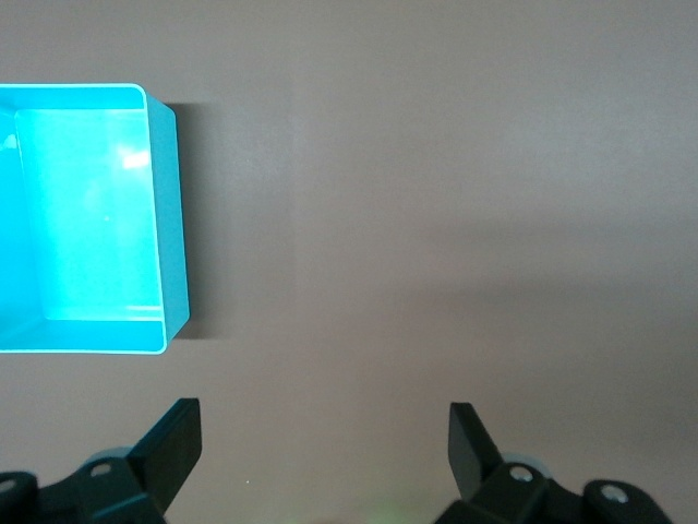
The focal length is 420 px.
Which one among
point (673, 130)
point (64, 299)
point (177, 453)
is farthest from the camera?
point (64, 299)

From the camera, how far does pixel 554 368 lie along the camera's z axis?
641 millimetres

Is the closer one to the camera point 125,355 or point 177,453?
point 177,453

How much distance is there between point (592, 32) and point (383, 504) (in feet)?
2.50

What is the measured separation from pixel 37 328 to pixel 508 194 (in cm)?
70.1

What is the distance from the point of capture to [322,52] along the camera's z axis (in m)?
0.56

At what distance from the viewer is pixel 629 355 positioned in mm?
635

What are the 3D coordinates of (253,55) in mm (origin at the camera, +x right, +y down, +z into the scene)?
(-132, -282, 560)

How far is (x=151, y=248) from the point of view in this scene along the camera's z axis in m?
0.61

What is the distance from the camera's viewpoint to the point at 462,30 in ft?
1.81

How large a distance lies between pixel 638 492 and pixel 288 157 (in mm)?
552

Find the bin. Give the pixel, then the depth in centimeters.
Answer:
[169, 218], 56.1 centimeters

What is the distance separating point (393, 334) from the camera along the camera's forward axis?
0.63m

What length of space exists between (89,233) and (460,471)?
2.117 feet

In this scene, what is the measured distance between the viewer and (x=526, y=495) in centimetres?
9.8

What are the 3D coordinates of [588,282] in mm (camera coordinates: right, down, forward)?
(345, 23, 615)

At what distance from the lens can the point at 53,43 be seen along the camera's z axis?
22.08 inches

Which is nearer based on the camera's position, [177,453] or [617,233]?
[177,453]
